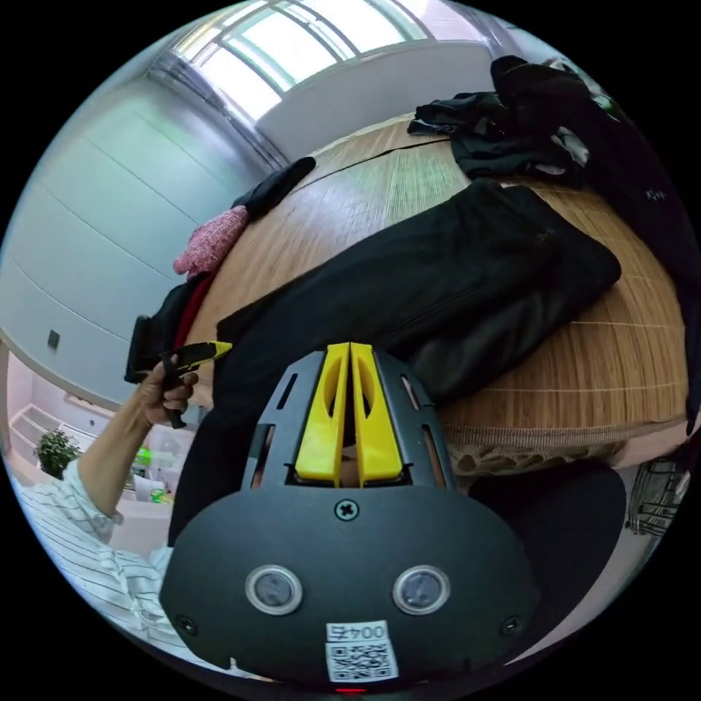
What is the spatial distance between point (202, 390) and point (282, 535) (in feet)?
2.155

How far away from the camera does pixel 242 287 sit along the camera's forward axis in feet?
1.936

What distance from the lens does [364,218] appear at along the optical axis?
404 mm

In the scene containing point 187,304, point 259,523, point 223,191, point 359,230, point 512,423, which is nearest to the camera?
point 259,523

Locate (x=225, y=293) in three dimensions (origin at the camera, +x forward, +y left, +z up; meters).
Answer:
(0.670, 0.466, 0.235)

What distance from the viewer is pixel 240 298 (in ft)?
1.857

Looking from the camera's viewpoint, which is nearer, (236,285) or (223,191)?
(236,285)

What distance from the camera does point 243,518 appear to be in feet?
0.135

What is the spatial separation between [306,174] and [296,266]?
893 millimetres

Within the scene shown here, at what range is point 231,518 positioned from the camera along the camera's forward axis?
0.132ft

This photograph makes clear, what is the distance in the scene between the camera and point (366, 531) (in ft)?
0.132

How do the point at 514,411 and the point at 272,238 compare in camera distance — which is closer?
the point at 514,411

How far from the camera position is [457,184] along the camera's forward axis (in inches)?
12.48

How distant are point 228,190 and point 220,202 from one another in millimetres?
223

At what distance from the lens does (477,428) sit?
0.179 metres

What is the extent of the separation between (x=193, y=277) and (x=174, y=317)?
0.821 ft

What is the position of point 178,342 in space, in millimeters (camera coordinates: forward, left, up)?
(737, 773, 61)

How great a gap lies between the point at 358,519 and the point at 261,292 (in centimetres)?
55.8

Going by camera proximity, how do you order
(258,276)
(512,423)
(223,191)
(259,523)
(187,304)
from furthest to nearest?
(223,191) → (187,304) → (258,276) → (512,423) → (259,523)

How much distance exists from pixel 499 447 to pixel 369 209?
51.7 centimetres

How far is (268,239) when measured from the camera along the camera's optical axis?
65.2cm

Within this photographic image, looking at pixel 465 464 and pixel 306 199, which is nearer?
pixel 465 464

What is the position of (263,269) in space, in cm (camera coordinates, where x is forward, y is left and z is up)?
(55.9, 26.1, 26.5)
